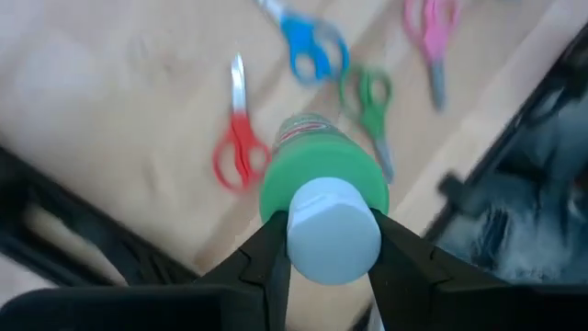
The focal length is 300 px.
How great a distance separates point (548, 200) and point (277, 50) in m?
0.431

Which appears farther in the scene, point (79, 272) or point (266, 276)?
point (79, 272)

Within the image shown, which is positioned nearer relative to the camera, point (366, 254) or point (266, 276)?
point (266, 276)

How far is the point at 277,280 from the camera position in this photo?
0.074 meters

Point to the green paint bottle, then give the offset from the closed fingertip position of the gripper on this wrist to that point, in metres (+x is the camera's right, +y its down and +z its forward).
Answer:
[321, 179], offset (-0.001, -0.015, -0.004)

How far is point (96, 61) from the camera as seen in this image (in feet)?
0.911

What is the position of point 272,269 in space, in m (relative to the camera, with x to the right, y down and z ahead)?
(-0.005, 0.023, 0.067)

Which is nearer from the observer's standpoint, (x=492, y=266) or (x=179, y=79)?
(x=179, y=79)

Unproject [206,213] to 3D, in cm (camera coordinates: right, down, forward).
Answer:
(-9.3, 4.6, 30.6)

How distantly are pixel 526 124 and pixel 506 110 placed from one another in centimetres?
2.7

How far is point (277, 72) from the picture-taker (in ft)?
0.943

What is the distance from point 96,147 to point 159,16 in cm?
14.0

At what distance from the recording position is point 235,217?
0.308 metres

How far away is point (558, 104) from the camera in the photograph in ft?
1.002

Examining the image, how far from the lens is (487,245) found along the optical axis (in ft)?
1.410

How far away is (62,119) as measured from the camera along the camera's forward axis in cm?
28.4

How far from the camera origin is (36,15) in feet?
0.883

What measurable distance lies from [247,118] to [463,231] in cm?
34.2
